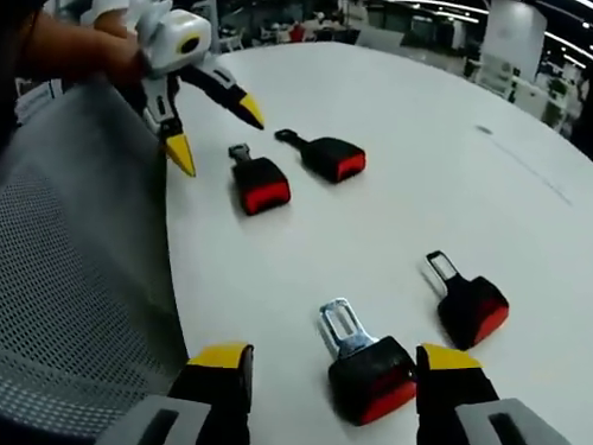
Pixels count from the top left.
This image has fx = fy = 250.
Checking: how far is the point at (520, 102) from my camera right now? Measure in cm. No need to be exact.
approximately 174 cm

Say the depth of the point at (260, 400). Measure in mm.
approximately 139 mm

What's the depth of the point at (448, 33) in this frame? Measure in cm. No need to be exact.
approximately 304 cm

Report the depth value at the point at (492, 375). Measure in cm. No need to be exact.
approximately 13 cm

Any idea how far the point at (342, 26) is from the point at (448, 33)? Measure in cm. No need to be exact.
approximately 204 cm

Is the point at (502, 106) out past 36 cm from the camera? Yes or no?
yes

